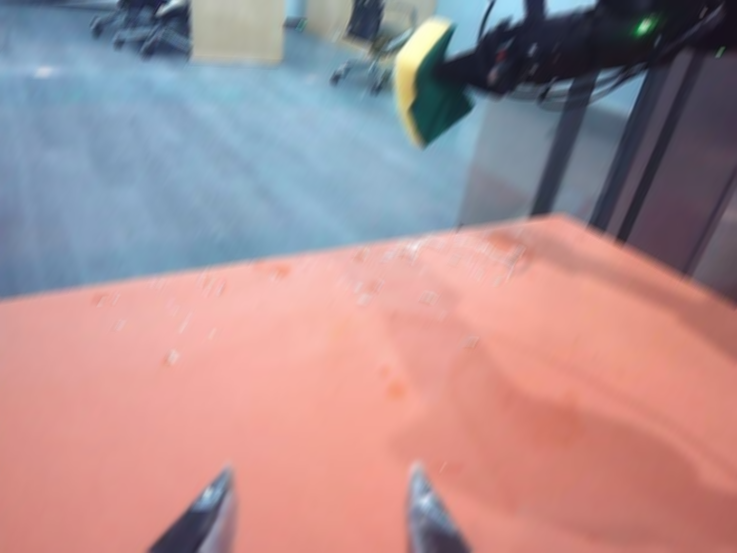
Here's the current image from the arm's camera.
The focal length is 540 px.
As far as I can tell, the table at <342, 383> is 0.39 m from the camera.
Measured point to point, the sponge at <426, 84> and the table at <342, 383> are 0.30 m apart.
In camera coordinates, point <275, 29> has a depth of 4.40 m.
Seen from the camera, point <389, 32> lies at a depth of 4.29 m.
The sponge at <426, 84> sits 0.52 m from the camera.
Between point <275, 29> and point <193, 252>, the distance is 3.20 m.
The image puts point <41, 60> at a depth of 3.65 m.
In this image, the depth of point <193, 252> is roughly 1.86 m.
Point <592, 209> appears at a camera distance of 0.86 m.
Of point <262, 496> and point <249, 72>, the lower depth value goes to point <262, 496>.
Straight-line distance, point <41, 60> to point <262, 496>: 4.27 m.
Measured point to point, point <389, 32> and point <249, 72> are 1.16 m apart.
